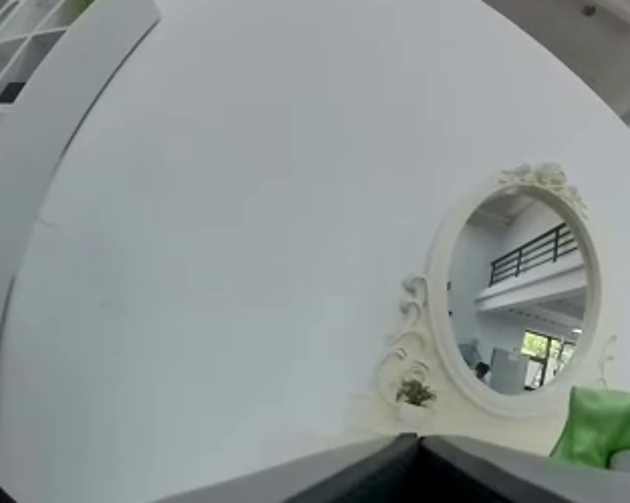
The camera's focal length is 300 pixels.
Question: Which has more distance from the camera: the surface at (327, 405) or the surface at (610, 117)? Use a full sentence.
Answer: Comparing how far the surface at (610, 117) and the surface at (327, 405) are from the camera, the farther is the surface at (610, 117).

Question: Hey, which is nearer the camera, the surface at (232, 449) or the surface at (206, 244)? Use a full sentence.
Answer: Depth-wise, of the surface at (232, 449) and the surface at (206, 244), the nearer is the surface at (232, 449).

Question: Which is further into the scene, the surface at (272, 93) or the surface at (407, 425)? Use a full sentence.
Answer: Of the surface at (272, 93) and the surface at (407, 425), the one with the larger depth is the surface at (272, 93).

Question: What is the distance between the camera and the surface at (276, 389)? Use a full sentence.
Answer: Looking through the camera, the surface at (276, 389) is about 0.684 m away.

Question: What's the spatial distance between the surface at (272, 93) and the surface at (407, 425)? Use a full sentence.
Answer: A string stretched from the surface at (272, 93) to the surface at (407, 425) would measure 0.969 m.

